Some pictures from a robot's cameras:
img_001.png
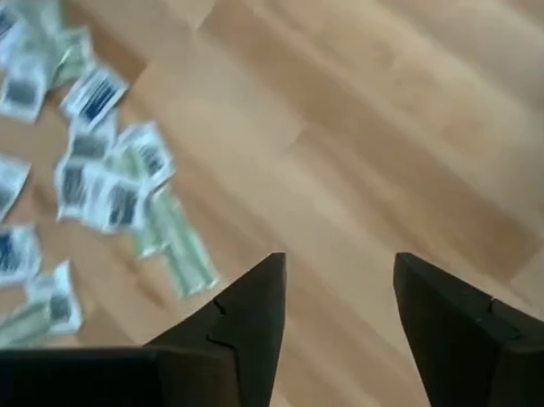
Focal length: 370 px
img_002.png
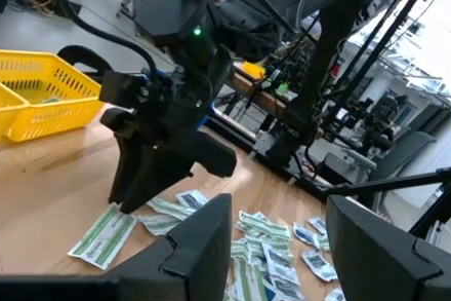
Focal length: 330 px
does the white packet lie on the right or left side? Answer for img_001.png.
Left.
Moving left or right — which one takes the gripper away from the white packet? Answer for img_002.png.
Left.
